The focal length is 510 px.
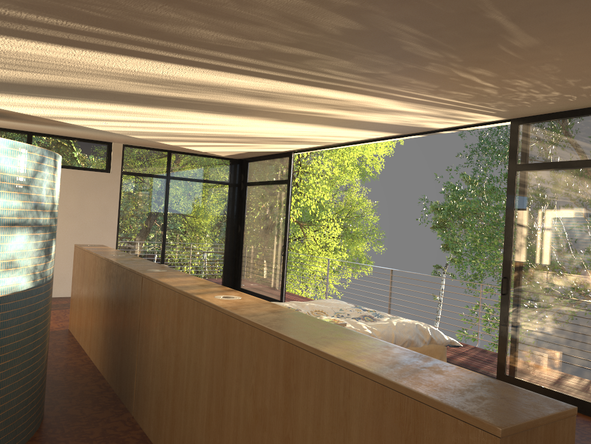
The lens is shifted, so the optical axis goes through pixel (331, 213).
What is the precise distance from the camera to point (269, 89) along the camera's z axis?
2.42m

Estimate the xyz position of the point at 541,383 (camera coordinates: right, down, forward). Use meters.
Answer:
(1.81, 1.45, 4.39)

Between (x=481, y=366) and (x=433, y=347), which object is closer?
(x=433, y=347)

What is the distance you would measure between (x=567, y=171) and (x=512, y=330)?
1.50 metres

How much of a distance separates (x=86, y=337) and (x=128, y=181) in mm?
4087

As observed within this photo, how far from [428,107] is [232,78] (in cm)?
177

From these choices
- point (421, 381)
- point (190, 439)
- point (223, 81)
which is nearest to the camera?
point (421, 381)

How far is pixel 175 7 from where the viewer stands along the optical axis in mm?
1217

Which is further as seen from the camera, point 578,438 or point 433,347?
point 433,347

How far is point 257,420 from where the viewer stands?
6.64 ft

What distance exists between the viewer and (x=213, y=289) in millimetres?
2929

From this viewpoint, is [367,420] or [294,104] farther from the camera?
[294,104]

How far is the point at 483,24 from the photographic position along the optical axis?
1536 mm

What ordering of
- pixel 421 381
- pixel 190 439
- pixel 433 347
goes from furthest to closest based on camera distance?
pixel 433 347
pixel 190 439
pixel 421 381

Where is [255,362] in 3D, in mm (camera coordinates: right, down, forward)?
(-308, 601, 2069)

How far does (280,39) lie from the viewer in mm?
1552

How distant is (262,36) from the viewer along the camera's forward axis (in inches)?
59.6

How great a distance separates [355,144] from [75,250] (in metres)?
3.67

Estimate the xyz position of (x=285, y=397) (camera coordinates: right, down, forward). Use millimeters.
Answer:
(-165, 666, 1857)

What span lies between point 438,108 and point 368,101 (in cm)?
81

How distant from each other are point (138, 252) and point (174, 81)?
7132mm

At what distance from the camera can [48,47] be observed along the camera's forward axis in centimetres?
149

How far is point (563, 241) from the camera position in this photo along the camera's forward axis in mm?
4312
